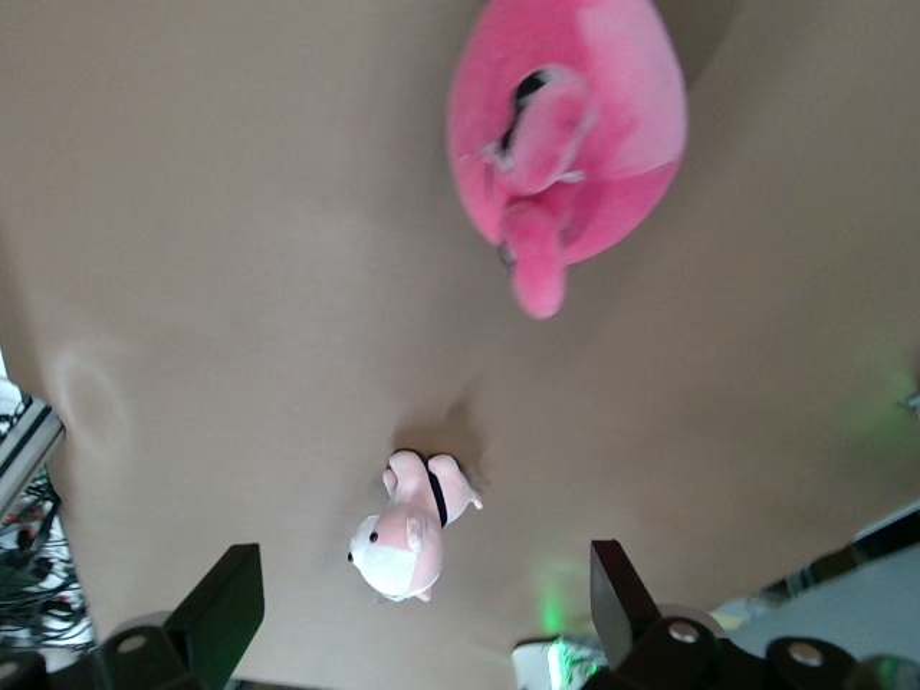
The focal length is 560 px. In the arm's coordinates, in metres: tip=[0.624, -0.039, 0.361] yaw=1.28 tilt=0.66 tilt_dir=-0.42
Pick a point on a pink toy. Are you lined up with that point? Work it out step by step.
Pink toy: pixel (567, 118)
Spot straight below the gripper: (476, 179)
Gap right in the image ≈ 0.043 m
Gap up in the image ≈ 0.059 m
Image right, in the arm's axes = (cos(yaw), sin(yaw)) = (cos(1.28), sin(1.28)) = (0.287, 0.958)
Image up, in the arm's axes = (-sin(yaw), cos(yaw)) = (-0.958, 0.287)
Move = gap right × image right + gap up × image up = 0.043 × (0.287, 0.958) + 0.059 × (-0.958, 0.287) = (-0.044, 0.058) m
Goal = tip + move = (0.624, -0.039) + (-0.044, 0.058) = (0.580, 0.019) m
Length of the move = √((-0.044)² + 0.058²) = 0.073 m
Lined up (within 0.02 m)? 0.073 ≥ 0.02, so no
